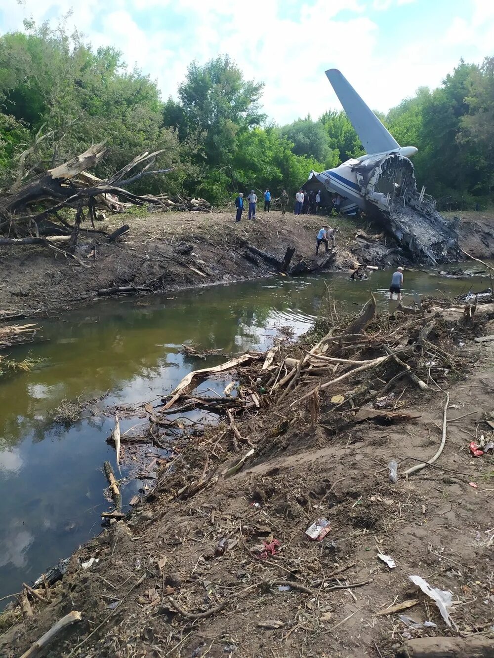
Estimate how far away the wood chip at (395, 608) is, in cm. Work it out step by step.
Opposite edges: (377, 615), (418, 600)
Actual size ≈ 28.0 cm
Size in the image = √((418 − 377)² + (615 − 600)²) = 44 px
Focal length ≈ 440 px
Distance = focal length × actual size / size in the image = 440 × 28.0 / 44 = 280.0 cm
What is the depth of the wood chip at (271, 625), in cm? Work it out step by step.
Opposite edges: (256, 625), (284, 625)
Actual size ≈ 18.2 cm
Size in the image = 284 − 256 = 28 px
Distance = focal length × actual size / size in the image = 440 × 18.2 / 28 = 286.0 cm
